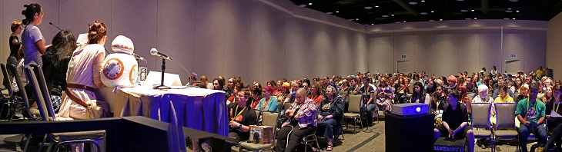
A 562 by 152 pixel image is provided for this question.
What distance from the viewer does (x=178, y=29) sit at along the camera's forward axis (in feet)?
35.1

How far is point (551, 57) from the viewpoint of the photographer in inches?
888

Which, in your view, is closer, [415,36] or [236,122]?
[236,122]

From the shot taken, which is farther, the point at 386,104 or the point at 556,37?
the point at 556,37

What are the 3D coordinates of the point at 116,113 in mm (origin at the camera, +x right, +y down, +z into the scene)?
(-904, 205, 2463)

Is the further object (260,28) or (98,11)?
(260,28)

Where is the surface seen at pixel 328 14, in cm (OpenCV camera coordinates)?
(220, -288, 2081)

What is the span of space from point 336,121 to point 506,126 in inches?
102

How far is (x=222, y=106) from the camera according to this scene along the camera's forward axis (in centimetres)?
257

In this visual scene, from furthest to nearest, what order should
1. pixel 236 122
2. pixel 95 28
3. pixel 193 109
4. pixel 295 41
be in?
pixel 295 41 → pixel 236 122 → pixel 95 28 → pixel 193 109

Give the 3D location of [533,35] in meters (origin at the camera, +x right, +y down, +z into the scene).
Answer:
(13.90, -2.22, 24.59)

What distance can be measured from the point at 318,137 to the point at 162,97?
5.86 m

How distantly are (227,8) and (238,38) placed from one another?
3.59ft

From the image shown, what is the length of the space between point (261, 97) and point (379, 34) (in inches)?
787

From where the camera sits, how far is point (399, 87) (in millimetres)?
12242

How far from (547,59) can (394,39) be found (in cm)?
803

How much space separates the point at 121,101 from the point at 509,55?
2613cm

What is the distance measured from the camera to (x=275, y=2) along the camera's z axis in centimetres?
1528

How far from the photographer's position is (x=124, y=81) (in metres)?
2.58

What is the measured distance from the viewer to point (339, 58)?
72.4ft

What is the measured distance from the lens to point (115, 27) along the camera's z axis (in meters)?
8.97

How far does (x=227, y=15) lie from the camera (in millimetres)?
12414

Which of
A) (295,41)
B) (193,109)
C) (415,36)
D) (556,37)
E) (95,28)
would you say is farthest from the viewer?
(415,36)
